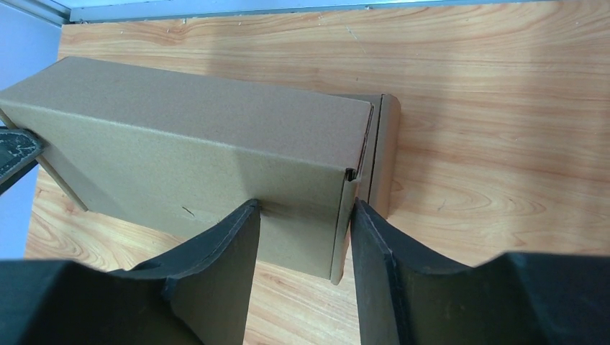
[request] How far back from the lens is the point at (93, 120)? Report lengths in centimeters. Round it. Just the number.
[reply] 14
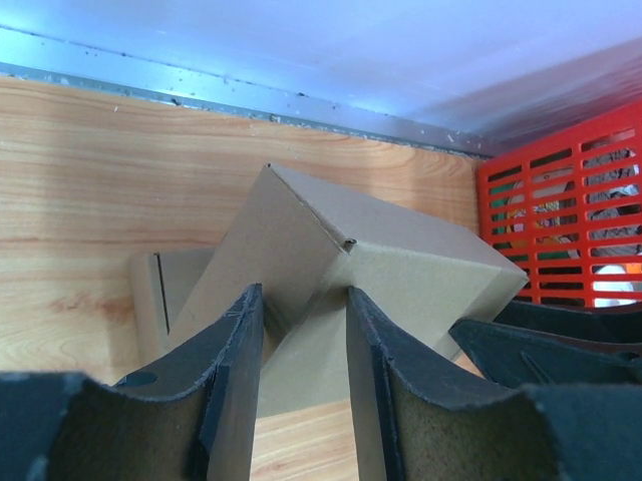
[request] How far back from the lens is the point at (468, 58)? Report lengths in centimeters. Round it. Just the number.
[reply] 34
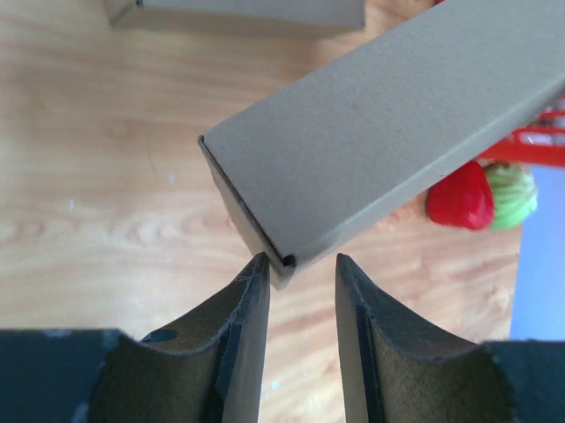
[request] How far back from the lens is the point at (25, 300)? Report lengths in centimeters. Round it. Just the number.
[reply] 24
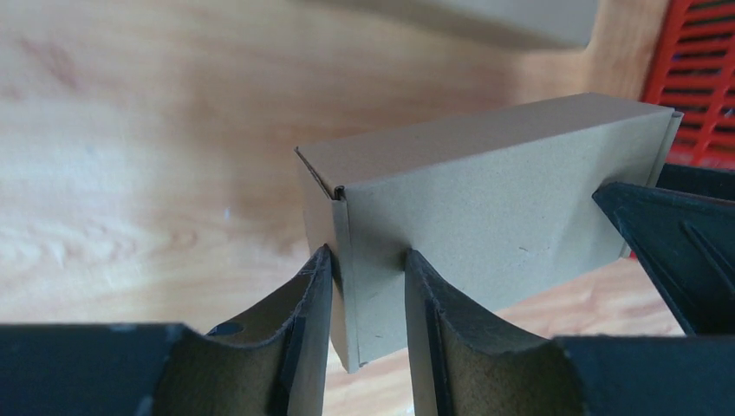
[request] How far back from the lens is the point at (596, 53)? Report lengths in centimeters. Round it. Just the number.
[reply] 32
